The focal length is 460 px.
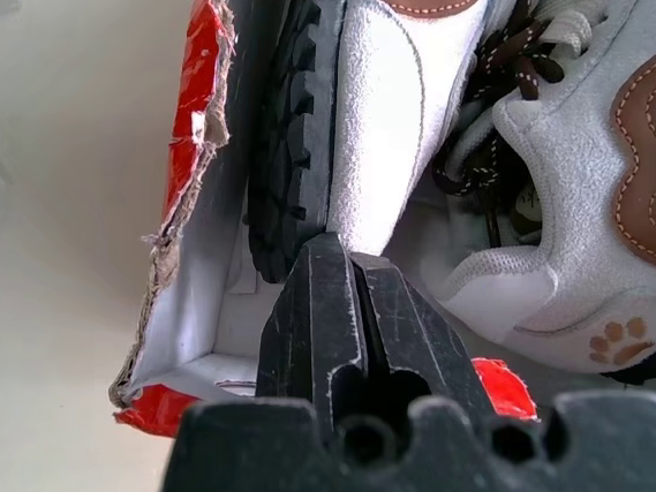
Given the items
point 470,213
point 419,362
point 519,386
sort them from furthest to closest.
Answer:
point 470,213 → point 519,386 → point 419,362

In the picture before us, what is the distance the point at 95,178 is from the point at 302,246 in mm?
101

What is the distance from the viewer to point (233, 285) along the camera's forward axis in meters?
0.147

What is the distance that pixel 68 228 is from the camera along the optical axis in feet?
0.504

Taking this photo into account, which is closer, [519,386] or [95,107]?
[519,386]

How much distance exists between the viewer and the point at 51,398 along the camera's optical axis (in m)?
0.145

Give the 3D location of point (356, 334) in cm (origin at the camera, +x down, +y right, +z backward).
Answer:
(1.2, 0.4, -6.5)

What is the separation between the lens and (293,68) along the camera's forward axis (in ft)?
0.348

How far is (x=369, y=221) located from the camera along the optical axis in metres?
0.103

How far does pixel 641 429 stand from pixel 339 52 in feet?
0.290

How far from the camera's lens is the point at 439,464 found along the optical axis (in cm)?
5.1

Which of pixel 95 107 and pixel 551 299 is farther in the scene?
pixel 95 107

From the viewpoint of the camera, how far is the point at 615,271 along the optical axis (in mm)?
104

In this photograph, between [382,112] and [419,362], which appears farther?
[382,112]

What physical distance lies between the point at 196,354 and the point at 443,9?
0.106 metres

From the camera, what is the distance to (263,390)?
6.5 cm

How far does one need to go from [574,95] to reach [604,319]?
55 millimetres

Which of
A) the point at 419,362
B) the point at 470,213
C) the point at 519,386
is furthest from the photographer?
the point at 470,213

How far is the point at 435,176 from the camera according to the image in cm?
13.7

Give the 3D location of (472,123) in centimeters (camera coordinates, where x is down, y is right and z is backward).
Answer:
(-3.4, 4.0, -12.8)

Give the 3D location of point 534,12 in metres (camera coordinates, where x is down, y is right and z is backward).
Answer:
(-0.070, 0.061, -0.136)

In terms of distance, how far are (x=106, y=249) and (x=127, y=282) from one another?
1.4cm
